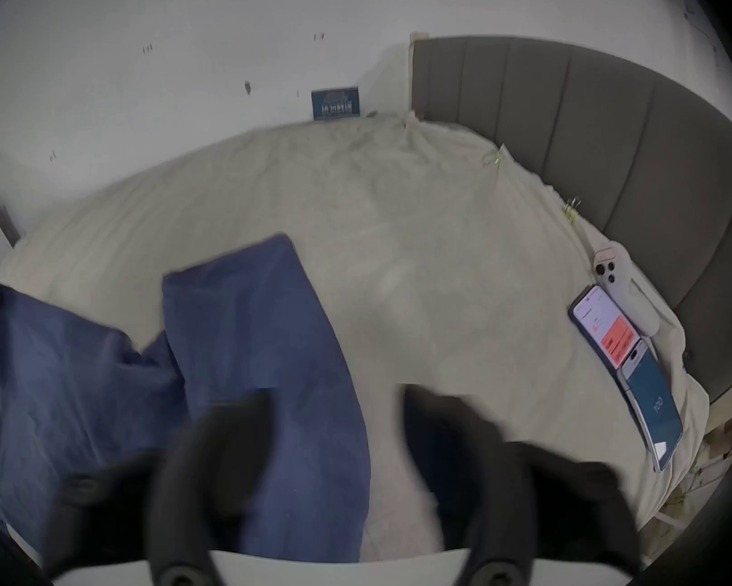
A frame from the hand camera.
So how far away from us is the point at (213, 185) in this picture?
About 42 centimeters
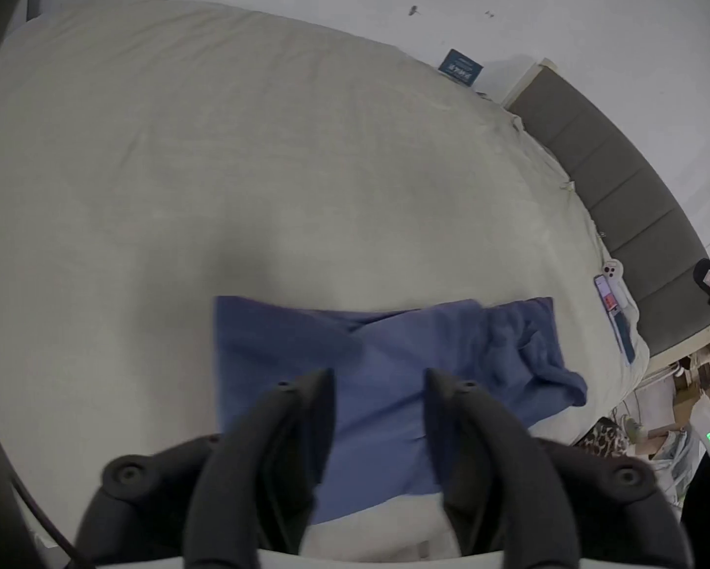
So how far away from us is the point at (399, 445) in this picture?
About 20 centimeters
